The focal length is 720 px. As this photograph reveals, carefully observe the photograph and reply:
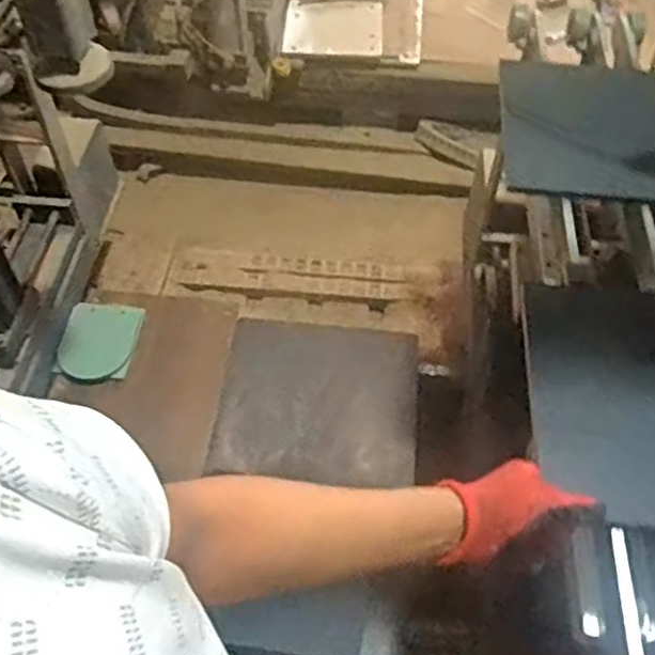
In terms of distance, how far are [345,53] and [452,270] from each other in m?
0.686

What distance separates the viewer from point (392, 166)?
2162 mm

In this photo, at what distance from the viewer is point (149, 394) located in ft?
4.567

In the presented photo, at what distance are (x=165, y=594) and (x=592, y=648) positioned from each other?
1.965 feet

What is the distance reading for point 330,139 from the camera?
2.157 meters

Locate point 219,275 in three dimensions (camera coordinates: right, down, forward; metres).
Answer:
(-0.274, -0.133, 1.834)

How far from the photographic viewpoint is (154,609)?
0.881ft

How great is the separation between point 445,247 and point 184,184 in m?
0.794

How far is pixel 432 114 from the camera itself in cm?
211.4

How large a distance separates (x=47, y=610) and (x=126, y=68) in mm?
1872

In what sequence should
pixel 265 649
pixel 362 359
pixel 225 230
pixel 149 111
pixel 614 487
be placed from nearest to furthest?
pixel 614 487 → pixel 265 649 → pixel 362 359 → pixel 149 111 → pixel 225 230

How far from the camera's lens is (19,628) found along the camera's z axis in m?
0.207

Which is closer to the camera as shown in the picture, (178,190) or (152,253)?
(152,253)

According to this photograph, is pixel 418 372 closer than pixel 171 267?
Yes

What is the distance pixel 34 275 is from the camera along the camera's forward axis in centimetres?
136.1

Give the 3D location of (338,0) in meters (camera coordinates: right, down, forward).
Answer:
(0.033, -1.024, 2.261)

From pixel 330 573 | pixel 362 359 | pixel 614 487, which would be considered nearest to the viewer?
pixel 330 573

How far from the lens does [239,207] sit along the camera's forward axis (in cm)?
217.0

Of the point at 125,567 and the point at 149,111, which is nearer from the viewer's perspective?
the point at 125,567

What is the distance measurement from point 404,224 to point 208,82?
0.669 meters

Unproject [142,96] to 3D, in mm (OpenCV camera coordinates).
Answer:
(-496, -619, 1939)

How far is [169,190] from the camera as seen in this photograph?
7.030 feet

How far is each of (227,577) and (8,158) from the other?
1.127 m
